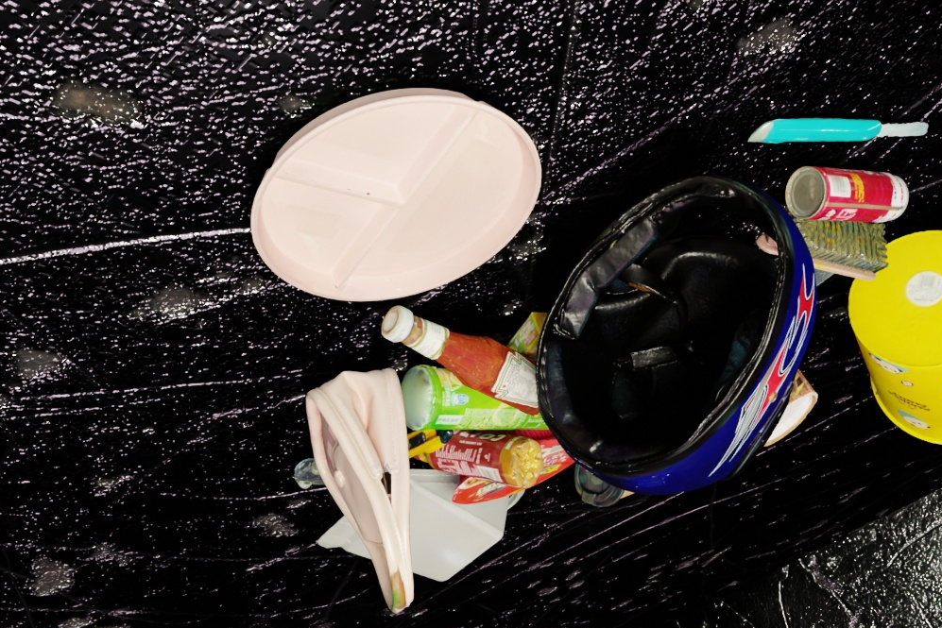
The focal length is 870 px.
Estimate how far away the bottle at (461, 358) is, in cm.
88.3
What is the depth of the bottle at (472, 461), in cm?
101.6
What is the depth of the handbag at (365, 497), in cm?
90.2
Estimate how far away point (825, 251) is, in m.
1.02
